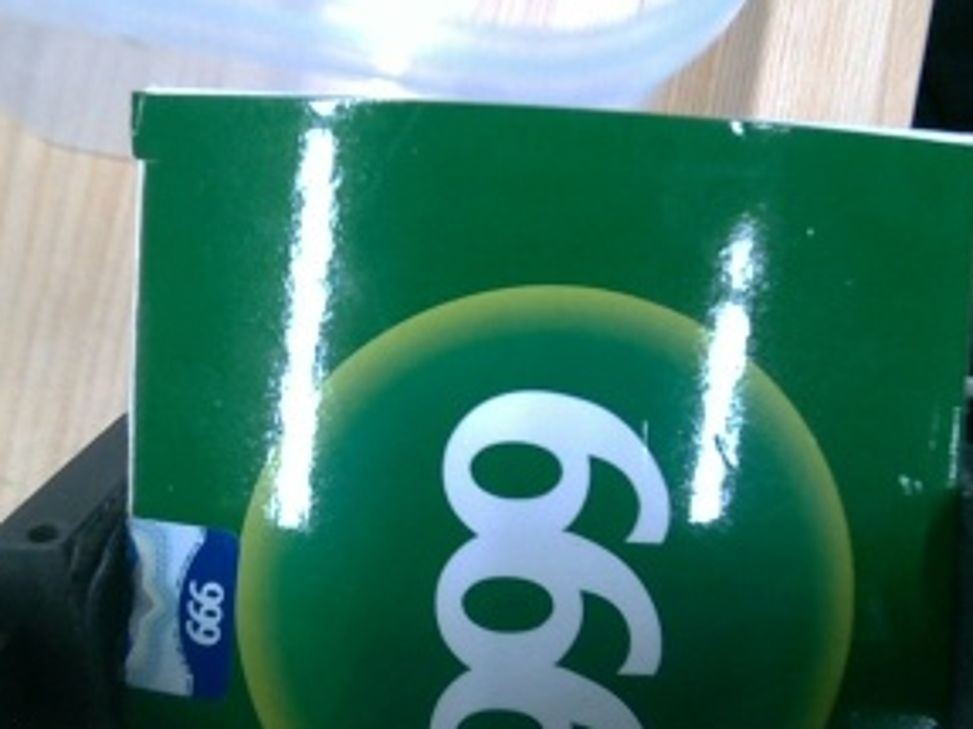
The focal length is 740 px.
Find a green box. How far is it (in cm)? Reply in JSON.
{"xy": [554, 344], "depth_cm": 6.9}
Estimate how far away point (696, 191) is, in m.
0.068
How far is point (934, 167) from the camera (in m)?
0.067
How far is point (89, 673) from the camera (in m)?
0.068
